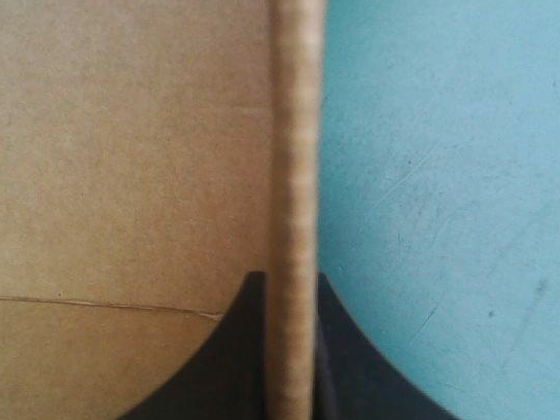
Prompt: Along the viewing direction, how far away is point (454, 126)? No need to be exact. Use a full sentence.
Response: In this image, the depth of point (454, 126) is roughly 37 centimeters.

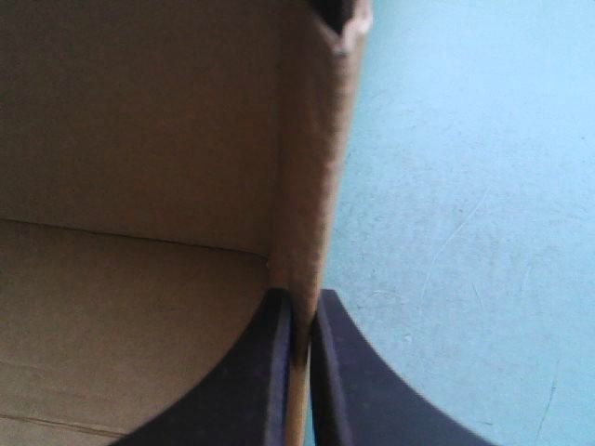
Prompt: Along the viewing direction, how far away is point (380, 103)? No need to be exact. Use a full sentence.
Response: In this image, the depth of point (380, 103) is roughly 35 centimeters.

